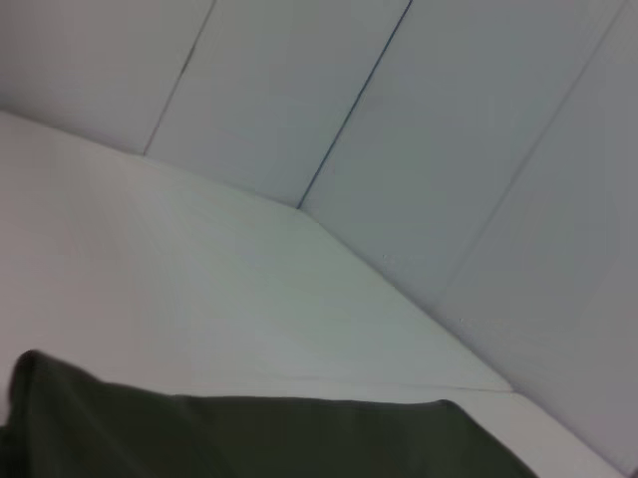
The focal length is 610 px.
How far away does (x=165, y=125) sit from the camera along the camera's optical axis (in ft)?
3.327

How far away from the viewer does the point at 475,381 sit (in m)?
0.853

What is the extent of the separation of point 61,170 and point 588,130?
0.762 m

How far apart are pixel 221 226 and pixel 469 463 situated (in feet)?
1.572

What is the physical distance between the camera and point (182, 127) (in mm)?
1033

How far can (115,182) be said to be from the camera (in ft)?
2.686

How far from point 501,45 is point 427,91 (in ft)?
0.497

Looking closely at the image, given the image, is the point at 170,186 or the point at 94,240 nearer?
the point at 94,240

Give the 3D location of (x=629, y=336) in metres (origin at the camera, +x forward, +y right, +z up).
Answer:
(0.856, 0.442, -0.130)

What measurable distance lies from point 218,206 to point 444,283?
16.13 inches

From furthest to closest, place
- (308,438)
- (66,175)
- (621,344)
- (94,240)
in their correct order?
(621,344) → (66,175) → (94,240) → (308,438)

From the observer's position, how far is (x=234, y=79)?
41.13 inches

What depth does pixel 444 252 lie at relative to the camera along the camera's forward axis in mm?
1070

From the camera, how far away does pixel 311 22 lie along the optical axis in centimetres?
107.6

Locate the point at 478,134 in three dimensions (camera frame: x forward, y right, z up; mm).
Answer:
(1065, 289, 189)

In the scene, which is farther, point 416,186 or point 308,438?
point 416,186

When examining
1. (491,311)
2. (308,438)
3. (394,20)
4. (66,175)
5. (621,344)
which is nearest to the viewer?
(308,438)

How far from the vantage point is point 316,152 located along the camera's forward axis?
1253 mm

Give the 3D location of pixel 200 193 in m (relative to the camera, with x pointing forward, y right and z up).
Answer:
(0.994, -0.183, 0.081)

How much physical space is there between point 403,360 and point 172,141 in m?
0.545

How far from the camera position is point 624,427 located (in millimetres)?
839

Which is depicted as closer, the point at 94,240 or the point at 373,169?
the point at 94,240

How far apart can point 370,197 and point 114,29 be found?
550 mm
